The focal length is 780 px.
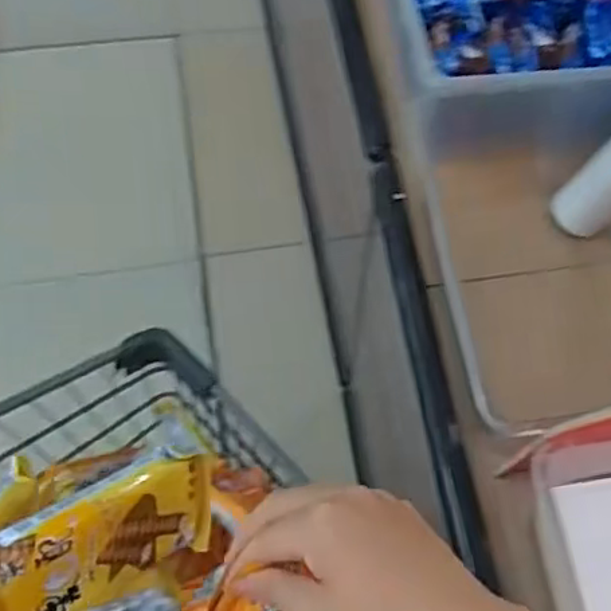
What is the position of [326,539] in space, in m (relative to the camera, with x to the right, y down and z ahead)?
(0.009, 0.099, 0.332)

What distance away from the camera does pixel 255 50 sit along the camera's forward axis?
5.939ft

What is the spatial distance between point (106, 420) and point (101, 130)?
1.079 m

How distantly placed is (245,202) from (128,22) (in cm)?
73.5

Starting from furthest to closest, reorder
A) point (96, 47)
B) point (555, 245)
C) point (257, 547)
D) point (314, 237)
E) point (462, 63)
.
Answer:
point (96, 47)
point (314, 237)
point (555, 245)
point (462, 63)
point (257, 547)

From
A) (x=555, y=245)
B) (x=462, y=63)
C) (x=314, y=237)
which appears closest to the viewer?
(x=462, y=63)

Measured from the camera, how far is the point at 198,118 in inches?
67.32

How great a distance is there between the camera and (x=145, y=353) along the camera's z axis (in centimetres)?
75.8

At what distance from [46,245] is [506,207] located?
1.089m

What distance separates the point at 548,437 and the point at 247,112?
4.401ft

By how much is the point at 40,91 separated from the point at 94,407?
1.192 m

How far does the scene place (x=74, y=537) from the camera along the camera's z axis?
380mm

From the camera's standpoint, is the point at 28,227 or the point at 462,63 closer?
the point at 462,63

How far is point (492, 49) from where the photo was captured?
2.393ft

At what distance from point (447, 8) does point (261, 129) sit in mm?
988

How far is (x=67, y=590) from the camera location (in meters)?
0.389

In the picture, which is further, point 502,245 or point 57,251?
point 57,251

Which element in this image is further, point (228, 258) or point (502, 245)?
point (228, 258)

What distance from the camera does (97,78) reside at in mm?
1777

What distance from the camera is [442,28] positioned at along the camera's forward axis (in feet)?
2.394

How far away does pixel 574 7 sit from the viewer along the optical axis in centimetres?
74.6

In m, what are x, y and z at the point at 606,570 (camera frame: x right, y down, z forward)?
(0.237, 0.209, 0.604)

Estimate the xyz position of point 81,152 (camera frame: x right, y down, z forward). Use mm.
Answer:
(-479, -328, 1694)
